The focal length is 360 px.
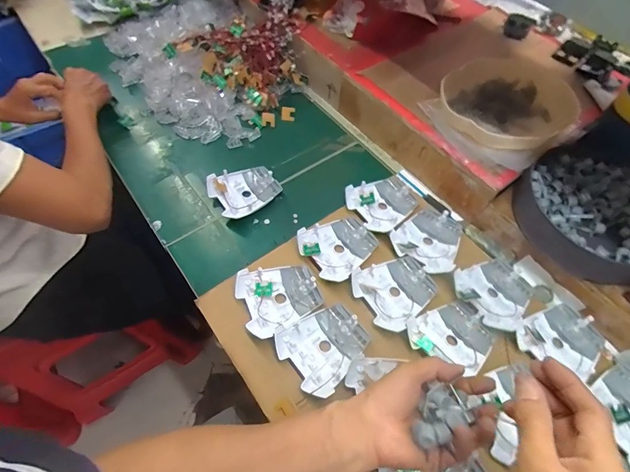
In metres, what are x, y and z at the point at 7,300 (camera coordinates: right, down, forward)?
(-0.471, 0.098, 0.547)

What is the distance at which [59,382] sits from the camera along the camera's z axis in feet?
2.645

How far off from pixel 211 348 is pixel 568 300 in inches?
38.62

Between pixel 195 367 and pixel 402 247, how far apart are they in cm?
86.5

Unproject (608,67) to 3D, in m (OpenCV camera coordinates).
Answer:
(0.537, -0.309, 0.653)

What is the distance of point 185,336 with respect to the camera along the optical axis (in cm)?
100.6

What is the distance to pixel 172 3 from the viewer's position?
2.580ft

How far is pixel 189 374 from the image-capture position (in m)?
1.118

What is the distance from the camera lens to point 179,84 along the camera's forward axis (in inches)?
28.00

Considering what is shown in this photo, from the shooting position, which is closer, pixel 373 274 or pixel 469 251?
pixel 373 274

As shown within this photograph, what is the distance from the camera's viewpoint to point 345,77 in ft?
2.147

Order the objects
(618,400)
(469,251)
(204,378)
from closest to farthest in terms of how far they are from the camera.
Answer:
(618,400) → (469,251) → (204,378)

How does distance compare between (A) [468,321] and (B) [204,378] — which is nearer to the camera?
(A) [468,321]

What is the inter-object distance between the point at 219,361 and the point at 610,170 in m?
1.087

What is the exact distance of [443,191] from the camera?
606 millimetres

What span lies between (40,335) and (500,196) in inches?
32.67

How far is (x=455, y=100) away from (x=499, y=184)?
165 millimetres

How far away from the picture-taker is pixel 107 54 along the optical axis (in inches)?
30.70

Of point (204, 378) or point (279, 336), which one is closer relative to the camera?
point (279, 336)

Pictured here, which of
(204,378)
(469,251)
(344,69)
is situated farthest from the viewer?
(204,378)

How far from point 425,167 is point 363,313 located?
0.286 meters

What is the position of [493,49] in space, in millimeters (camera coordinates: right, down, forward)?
(363, -380, 727)

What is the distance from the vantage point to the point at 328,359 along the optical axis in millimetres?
462
